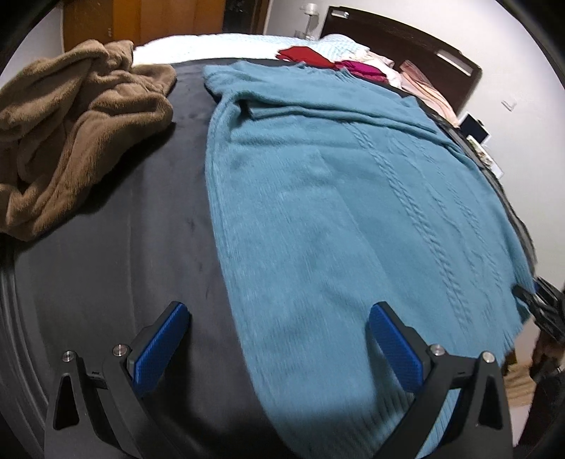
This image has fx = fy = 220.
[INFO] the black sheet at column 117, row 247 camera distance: 0.125 m
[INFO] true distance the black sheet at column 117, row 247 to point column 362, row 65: 1.292 m
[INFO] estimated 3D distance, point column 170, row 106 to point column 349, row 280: 0.234 m
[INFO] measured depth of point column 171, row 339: 0.087 m
